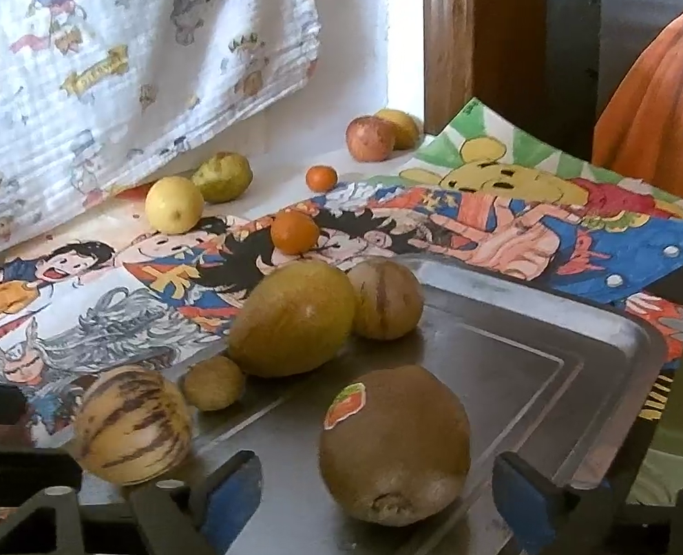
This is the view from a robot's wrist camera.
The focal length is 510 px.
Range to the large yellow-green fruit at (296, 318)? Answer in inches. 9.7 inches
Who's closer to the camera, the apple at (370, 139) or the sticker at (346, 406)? the sticker
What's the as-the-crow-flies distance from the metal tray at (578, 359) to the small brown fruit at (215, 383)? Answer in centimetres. 19.1 centimetres
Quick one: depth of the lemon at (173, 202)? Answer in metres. 0.443 metres
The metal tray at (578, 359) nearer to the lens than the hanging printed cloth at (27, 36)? yes
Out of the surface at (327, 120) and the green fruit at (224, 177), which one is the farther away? the surface at (327, 120)
